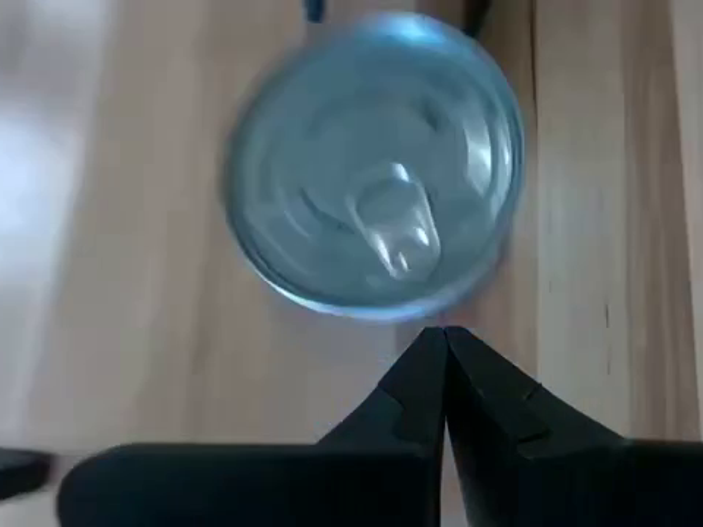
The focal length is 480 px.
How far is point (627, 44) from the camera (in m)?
0.156
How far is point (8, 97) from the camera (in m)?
0.197
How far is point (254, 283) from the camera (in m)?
0.161
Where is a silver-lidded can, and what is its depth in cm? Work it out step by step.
Location: (377, 158)
Edge pixels: (231, 140), (520, 188)
Size in pixels = √((520 − 231)² + (188 − 140)²) = 293 px
Actual size ≈ 8.4 cm
Distance from the camera = focal length × actual size / size in pixels = 480 × 8.4 / 293 = 13.8 cm
